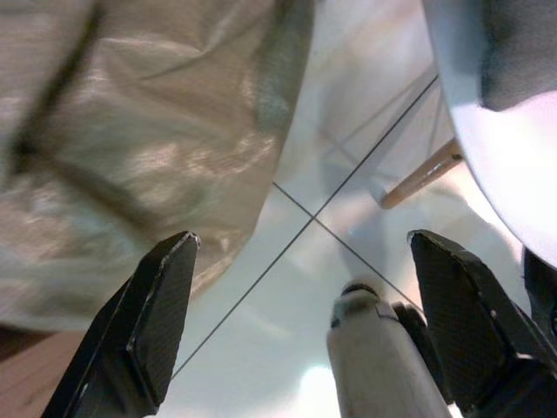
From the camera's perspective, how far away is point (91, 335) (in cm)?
7.0

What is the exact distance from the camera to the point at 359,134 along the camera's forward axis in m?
0.564

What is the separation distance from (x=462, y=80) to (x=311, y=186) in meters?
0.396

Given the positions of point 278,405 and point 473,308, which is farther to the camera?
point 278,405

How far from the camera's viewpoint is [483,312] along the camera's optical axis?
0.244 feet

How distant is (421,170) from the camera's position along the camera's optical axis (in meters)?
0.502

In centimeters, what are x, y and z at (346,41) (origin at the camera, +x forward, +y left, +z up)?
(55.4, -10.2, 26.1)

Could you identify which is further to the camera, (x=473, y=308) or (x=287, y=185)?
(x=287, y=185)

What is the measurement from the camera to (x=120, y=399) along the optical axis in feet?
0.235

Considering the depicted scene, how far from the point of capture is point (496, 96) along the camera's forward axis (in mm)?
174

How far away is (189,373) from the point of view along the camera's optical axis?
61.5 cm

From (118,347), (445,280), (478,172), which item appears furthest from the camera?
(478,172)

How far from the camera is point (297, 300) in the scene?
0.590 m

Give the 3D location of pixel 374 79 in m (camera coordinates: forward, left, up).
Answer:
(0.561, -0.147, 0.203)

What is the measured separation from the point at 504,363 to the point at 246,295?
0.550 meters

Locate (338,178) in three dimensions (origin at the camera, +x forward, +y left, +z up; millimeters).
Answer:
(572, -92, 47)

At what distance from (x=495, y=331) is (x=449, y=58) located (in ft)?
0.509

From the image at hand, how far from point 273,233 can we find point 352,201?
0.139 m

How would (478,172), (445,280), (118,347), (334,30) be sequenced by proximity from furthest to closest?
(334,30)
(478,172)
(445,280)
(118,347)

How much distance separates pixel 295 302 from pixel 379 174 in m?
0.251

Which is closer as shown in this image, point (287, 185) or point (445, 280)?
point (445, 280)

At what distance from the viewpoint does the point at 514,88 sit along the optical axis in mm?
165

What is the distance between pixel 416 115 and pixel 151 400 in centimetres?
56.8
